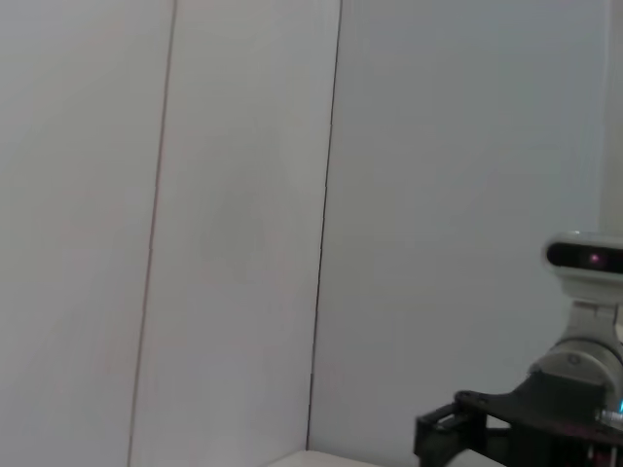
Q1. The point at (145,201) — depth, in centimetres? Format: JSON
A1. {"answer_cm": 54.8}

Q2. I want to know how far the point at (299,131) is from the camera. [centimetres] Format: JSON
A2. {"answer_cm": 81.3}

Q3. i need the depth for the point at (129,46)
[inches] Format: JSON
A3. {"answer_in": 20.5}

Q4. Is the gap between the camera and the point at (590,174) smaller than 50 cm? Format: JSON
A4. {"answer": false}

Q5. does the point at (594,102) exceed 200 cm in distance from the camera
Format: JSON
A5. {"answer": false}

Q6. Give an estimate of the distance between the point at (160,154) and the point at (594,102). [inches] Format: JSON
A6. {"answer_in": 22.5}

